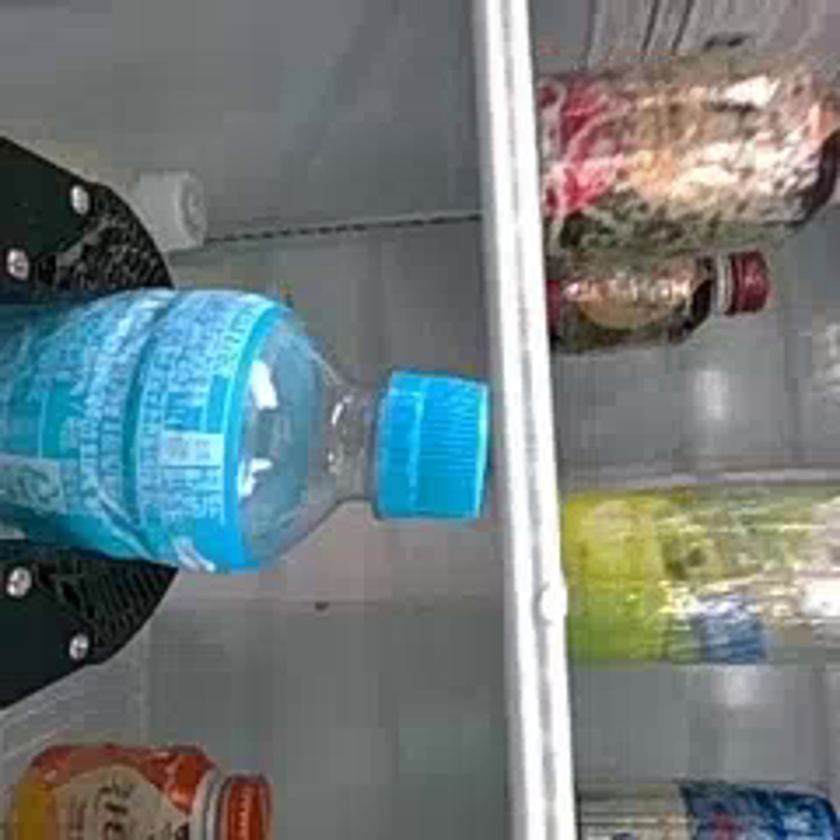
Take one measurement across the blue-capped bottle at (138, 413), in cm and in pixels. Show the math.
Real size ≈ 5.3 cm
Edge pixels: (138, 292), (138, 558)
Size in pixels = 558 − 292 = 266 px
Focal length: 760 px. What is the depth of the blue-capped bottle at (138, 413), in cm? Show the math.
Depth = focal length × real size / size in pixels = 760 × 5.3 / 266 = 15.1 cm
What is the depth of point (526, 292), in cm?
20.7
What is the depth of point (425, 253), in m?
0.570
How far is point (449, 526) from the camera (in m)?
0.553
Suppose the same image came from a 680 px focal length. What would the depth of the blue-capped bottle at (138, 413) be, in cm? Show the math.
Depth = focal length × real size / size in pixels = 680 × 5.3 / 266 = 13.5 cm
